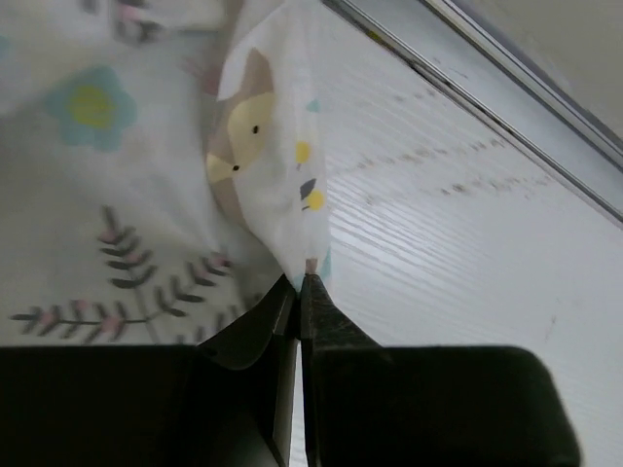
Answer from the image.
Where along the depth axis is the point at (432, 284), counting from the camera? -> 172mm
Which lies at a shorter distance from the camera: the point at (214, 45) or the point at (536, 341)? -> the point at (214, 45)
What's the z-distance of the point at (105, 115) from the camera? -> 122mm
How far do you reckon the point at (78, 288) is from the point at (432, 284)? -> 140mm
